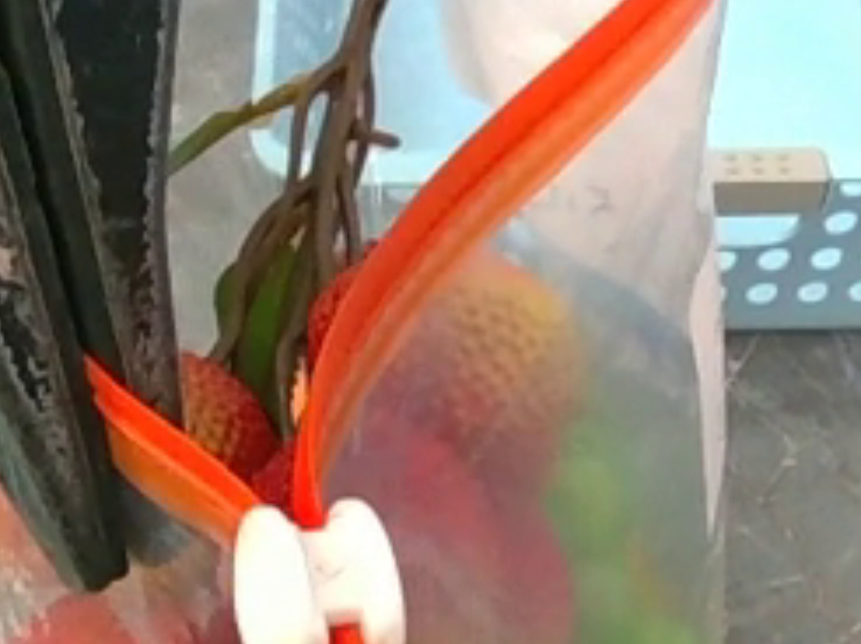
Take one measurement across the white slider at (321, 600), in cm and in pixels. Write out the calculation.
Real size ≈ 1.3 cm
Edge pixels: (234, 618), (399, 585)
Size in the image = √((399 − 234)² + (618 − 585)²) = 168 px
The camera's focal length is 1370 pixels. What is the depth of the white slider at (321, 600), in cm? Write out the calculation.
Depth = focal length × real size ÷ size in the image = 1370 × 1.3 ÷ 168 = 10.6 cm
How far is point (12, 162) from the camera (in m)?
0.10
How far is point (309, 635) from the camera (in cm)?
9.9
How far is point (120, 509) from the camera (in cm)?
13.1
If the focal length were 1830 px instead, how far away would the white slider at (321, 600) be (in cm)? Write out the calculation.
Depth = focal length × real size ÷ size in the image = 1830 × 1.3 ÷ 168 = 14.2 cm
